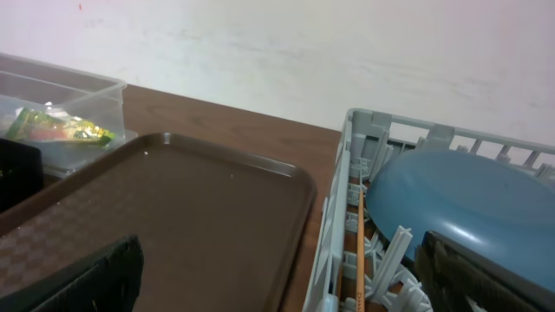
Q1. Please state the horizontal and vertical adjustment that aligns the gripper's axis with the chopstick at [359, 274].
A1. 8.0 cm right and 14.3 cm down

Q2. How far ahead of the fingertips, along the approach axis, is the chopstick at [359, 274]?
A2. ~12.4 cm

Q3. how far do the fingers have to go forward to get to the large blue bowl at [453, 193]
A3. ~15.1 cm

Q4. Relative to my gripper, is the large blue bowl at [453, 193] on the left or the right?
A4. right

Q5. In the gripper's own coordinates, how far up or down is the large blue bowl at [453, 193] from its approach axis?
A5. 7.0 cm down

